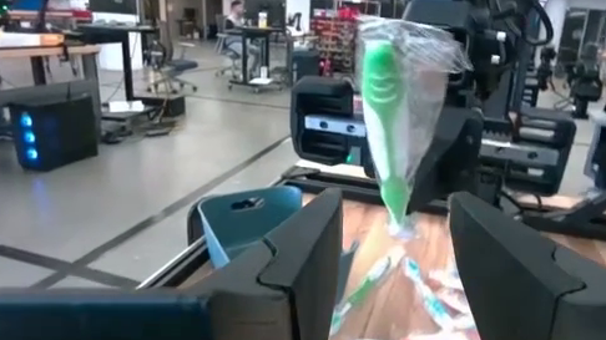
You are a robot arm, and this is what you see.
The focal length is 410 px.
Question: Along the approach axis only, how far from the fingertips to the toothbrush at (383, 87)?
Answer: About 3.2 centimetres along the axis.

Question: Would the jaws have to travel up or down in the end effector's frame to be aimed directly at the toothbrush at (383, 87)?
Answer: Move the gripper up.

